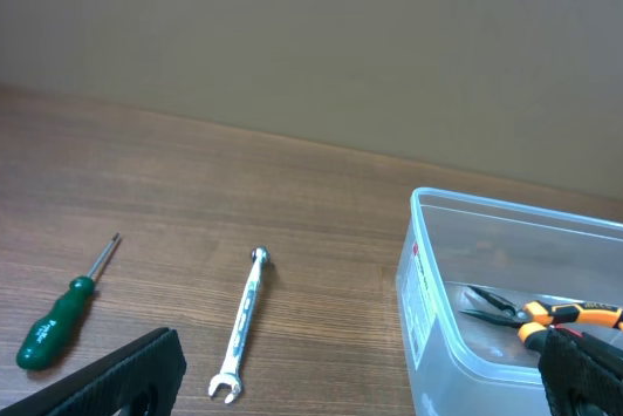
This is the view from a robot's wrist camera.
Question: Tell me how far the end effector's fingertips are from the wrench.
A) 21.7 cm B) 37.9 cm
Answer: A

